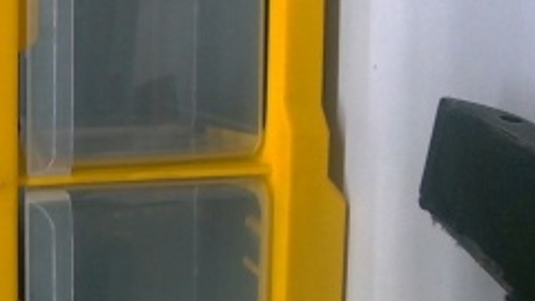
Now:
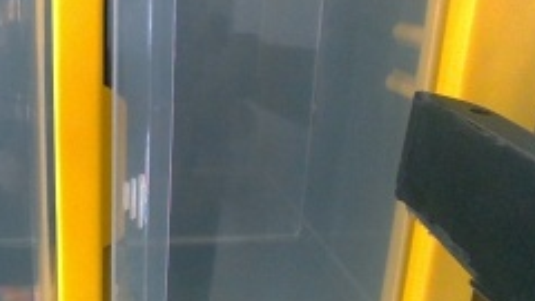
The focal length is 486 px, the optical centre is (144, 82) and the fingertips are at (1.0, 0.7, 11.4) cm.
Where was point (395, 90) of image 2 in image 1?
[249, 267]
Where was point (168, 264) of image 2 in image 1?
out of view
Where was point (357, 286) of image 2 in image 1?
out of view
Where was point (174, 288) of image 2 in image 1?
out of view
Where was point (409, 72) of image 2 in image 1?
[253, 260]
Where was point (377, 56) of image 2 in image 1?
[234, 244]
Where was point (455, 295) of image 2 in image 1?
out of view
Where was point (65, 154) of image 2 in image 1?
out of view
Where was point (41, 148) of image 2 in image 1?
out of view
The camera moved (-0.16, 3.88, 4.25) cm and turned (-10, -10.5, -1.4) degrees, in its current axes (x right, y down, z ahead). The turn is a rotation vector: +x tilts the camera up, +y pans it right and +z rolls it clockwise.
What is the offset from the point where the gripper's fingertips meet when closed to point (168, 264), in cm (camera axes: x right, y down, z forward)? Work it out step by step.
Match in image 1: out of view, so can't triangulate
Depth ≈ 13.2 cm
Right of the camera = (x - centre x) · depth / focal length = (168 - 144) · 13.2 / 486 = 0.7 cm
Down from the camera = (y - centre y) · depth / focal length = (264 - 82) · 13.2 / 486 = 4.9 cm
Offset = (right, down, depth) - fingertips = (0.7, 4.9, 13.2) - (1.0, 0.7, 11.4) = (-0.3, 4.2, 1.8) cm
If I closed now, would that point be between the fingertips? no
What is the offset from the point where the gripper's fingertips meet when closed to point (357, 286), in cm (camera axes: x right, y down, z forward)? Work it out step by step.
Match in image 1: out of view, so can't triangulate
Depth ≈ 14.0 cm
Right of the camera = (x - centre x) · depth / focal length = (357 - 144) · 14.0 / 486 = 6.1 cm
Down from the camera = (y - centre y) · depth / focal length = (286 - 82) · 14.0 / 486 = 5.9 cm
Offset = (right, down, depth) - fingertips = (6.1, 5.9, 14.0) - (1.0, 0.7, 11.4) = (5.1, 5.2, 2.6) cm
If I closed now, would that point be between the fingertips? no
